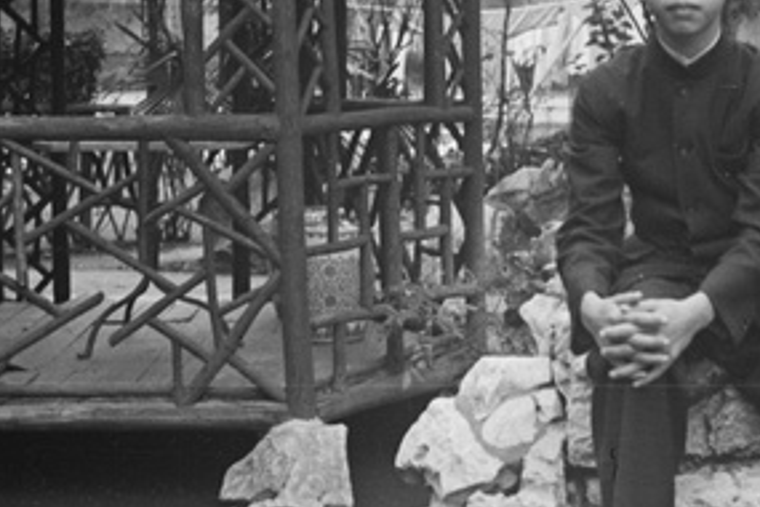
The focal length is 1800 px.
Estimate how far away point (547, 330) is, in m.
5.393
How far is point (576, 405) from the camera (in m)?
4.566
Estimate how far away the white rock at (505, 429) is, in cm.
477.3
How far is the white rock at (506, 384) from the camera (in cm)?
498.4
